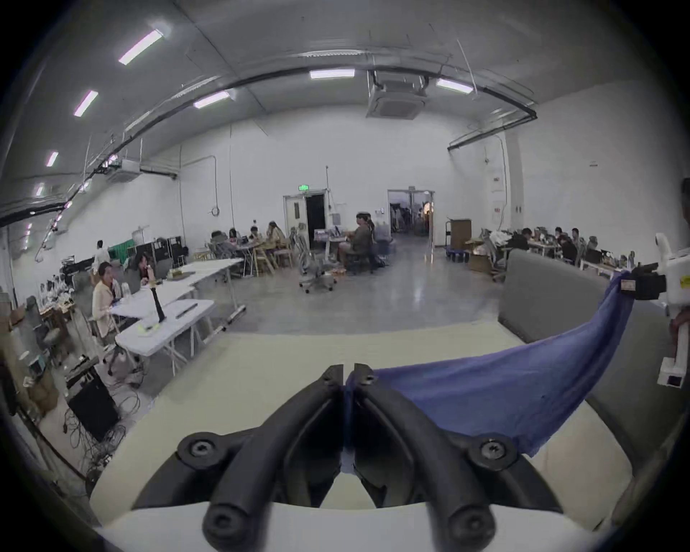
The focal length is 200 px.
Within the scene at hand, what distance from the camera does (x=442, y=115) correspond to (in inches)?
220.19

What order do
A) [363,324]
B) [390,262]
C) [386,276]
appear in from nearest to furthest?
[363,324], [386,276], [390,262]

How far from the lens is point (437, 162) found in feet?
20.315

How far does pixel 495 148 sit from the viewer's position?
5399 mm

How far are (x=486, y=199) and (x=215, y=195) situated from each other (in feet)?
34.278

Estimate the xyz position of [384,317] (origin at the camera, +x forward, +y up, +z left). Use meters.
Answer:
(2.525, -0.507, -0.490)

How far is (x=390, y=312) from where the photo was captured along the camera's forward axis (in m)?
2.648

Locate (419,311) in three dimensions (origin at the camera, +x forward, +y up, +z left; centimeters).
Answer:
(258.4, -46.2, -98.3)

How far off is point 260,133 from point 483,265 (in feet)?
26.199

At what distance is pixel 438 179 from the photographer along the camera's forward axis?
6.380 m

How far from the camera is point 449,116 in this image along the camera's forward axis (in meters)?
5.594

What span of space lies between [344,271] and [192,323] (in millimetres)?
3611

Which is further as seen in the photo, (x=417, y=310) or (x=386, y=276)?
(x=386, y=276)

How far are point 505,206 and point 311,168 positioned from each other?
7069mm

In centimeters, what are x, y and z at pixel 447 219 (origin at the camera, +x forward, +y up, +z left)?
(681.2, 213.8, -376.9)

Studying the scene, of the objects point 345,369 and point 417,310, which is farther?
point 417,310

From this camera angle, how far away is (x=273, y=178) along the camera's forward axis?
244.24 inches

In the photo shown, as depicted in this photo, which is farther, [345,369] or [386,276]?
[386,276]

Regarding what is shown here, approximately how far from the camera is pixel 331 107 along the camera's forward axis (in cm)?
554.2

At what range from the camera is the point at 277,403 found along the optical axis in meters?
0.701

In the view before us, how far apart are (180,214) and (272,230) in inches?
192.98

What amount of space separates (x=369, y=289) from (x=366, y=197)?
4213 millimetres

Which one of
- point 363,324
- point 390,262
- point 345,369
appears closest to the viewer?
point 345,369
